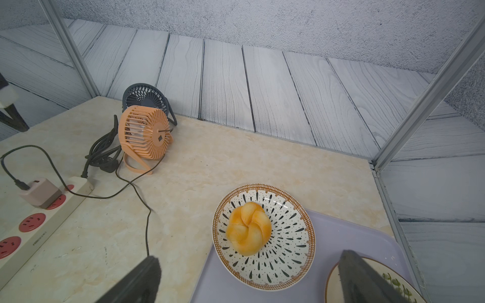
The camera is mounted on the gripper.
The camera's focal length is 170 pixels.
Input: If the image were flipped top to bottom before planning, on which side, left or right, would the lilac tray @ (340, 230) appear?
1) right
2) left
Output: 1
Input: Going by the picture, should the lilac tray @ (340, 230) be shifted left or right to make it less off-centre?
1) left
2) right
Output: 1
